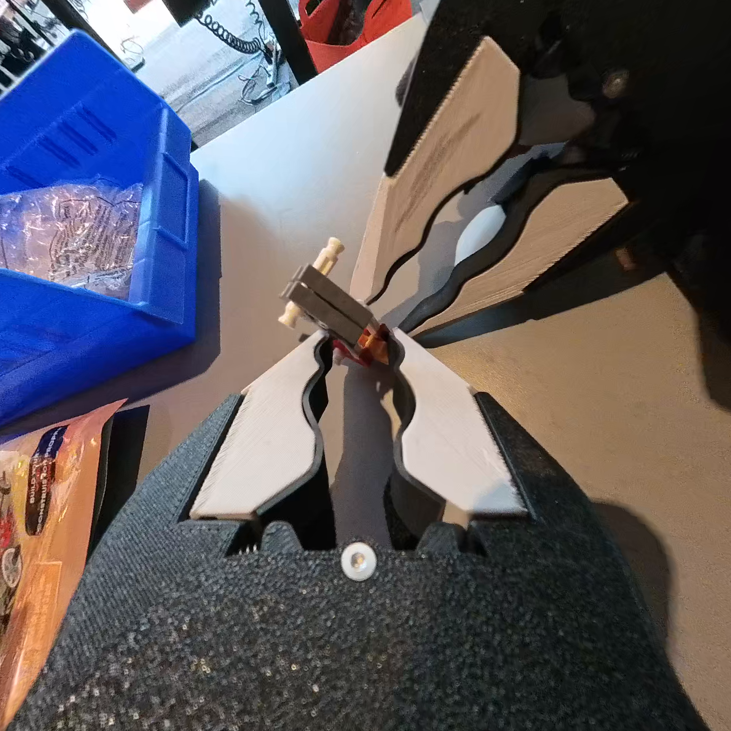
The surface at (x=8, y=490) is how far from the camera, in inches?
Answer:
It's about 8.8 in away.
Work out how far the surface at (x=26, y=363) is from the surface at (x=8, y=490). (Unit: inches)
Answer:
Roughly 4.2 in.
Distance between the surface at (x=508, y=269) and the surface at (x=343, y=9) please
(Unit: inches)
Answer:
Close to 73.6 in.
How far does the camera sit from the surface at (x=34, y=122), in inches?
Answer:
That's 9.5 in.
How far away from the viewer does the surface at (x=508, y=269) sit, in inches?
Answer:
The surface at (x=508, y=269) sits about 4.7 in away.
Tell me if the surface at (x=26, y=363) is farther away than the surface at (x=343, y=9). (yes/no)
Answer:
no
